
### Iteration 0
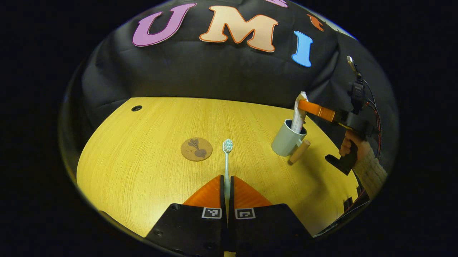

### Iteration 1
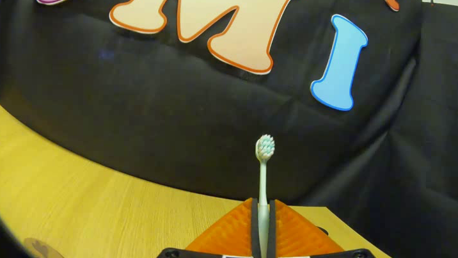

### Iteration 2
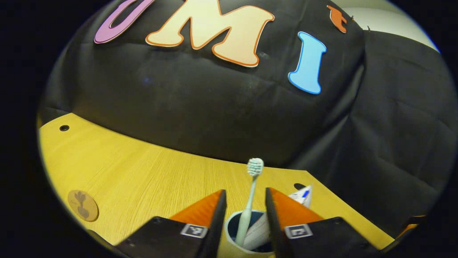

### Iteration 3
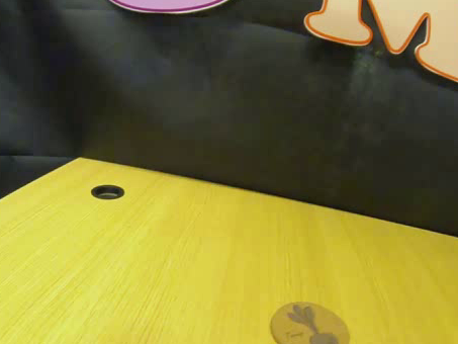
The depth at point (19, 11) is 459 mm.
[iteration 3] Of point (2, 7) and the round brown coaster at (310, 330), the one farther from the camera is point (2, 7).
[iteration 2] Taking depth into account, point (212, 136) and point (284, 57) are 371 mm apart.
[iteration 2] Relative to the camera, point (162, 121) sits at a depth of 387 mm.
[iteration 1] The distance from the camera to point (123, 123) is 372 mm.
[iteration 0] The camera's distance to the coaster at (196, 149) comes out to 267 mm.
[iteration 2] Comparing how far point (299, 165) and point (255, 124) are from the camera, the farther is point (299, 165).
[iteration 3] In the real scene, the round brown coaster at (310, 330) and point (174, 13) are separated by 542 mm, point to point.
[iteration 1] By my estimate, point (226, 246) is 87 mm from the camera.
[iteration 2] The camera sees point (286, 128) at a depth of 461 mm.
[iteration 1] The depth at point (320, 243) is 81 mm.
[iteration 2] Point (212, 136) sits 427 mm from the camera.
